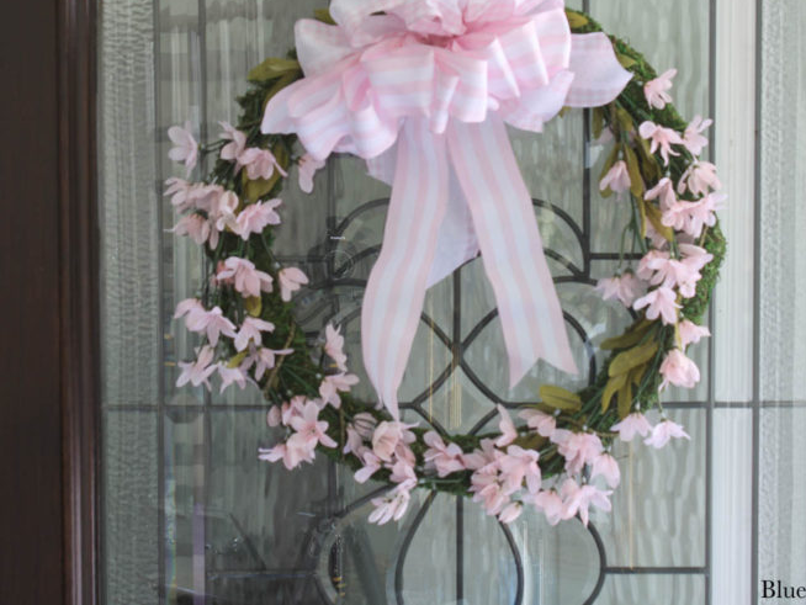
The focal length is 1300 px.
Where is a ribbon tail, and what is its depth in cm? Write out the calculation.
Location: (404, 256)
Edge pixels: (387, 409), (424, 121)
Size in the image = sqrt((424 - 387)^2 + (409 - 121)^2) = 290 px
Physical size ≈ 20.7 cm
Distance from the camera = focal length * physical size / size in the image = 1300 * 20.7 / 290 = 92.8 cm
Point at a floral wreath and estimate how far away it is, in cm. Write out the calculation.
Location: (318, 375)
Edge pixels: (244, 94), (683, 434)
Size in the image = sqrt((683 - 244)^2 + (434 - 94)^2) = 555 px
Physical size ≈ 39.7 cm
Distance from the camera = focal length * physical size / size in the image = 1300 * 39.7 / 555 = 93.0 cm
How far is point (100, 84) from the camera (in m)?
0.981
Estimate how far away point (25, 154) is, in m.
0.960
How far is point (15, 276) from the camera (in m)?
0.960
